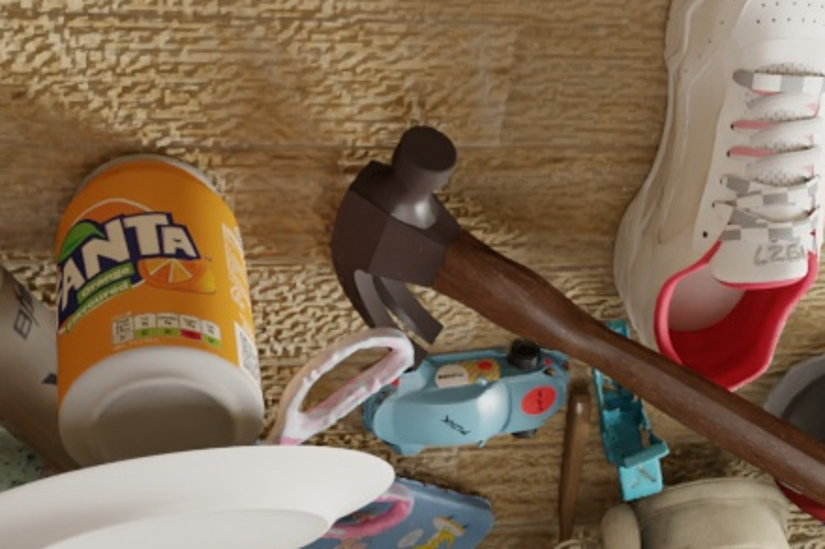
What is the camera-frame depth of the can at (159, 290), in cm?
71.6
